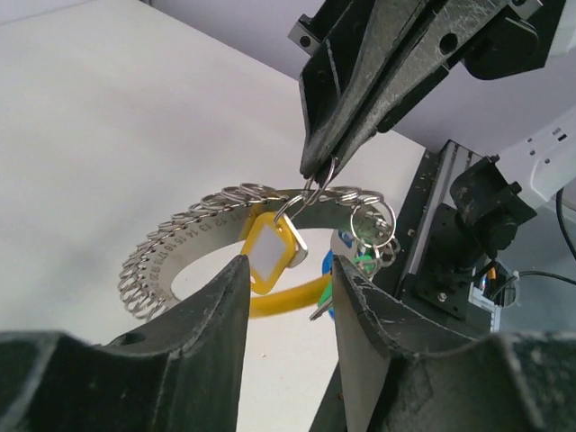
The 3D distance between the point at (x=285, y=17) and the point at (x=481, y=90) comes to 39.1 cm.
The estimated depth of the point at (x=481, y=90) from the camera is 68.7 cm.
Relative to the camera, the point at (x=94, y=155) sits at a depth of 50.0 cm.
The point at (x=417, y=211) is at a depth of 60.5 cm.
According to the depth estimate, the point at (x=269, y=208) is 17.0 cm from the camera.
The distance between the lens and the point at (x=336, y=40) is 19.0 cm.
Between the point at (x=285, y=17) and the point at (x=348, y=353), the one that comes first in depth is the point at (x=348, y=353).
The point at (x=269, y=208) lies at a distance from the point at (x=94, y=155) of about 41.5 cm.
